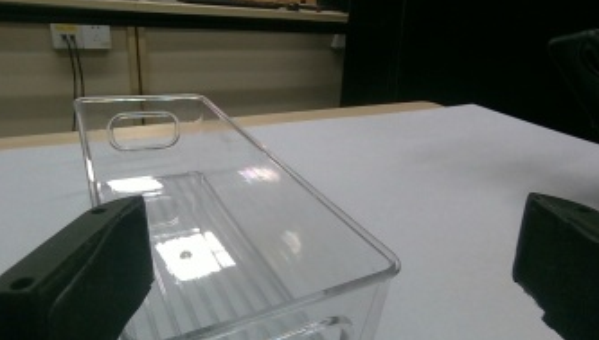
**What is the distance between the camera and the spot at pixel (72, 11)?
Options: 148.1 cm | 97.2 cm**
97.2 cm

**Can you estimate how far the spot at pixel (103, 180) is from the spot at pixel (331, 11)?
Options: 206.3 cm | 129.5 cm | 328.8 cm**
206.3 cm

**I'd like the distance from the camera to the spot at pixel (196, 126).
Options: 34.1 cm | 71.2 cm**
34.1 cm

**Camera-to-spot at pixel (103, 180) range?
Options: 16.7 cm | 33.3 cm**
33.3 cm

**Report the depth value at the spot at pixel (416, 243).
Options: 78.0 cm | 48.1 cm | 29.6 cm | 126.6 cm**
29.6 cm

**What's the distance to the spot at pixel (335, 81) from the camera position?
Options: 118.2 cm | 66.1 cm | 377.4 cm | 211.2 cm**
211.2 cm

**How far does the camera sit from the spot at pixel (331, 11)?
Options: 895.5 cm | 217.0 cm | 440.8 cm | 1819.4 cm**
217.0 cm

